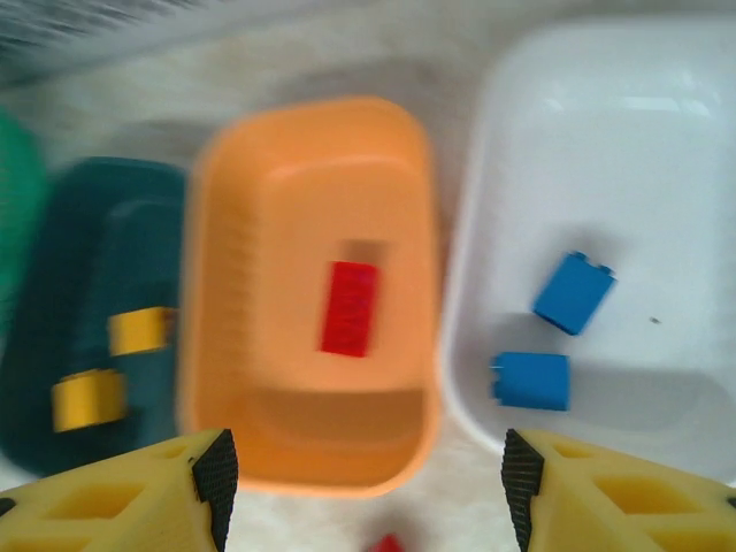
Input: Would you mind estimating how wide the blue brick at (568, 301) is?
A: 0.5 inches B: 0.7 inches C: 1.2 inches
Output: C: 1.2 inches
Input: What's the real length of the orange tub at (303, 189), longest dimension?
A: 2.4 inches B: 9.5 inches C: 6.1 inches D: 3.8 inches
Output: B: 9.5 inches
Input: Tell me the distance from the viewpoint to the orange tub at (303, 189).
A: 14.1 inches B: 9.8 inches
Output: A: 14.1 inches
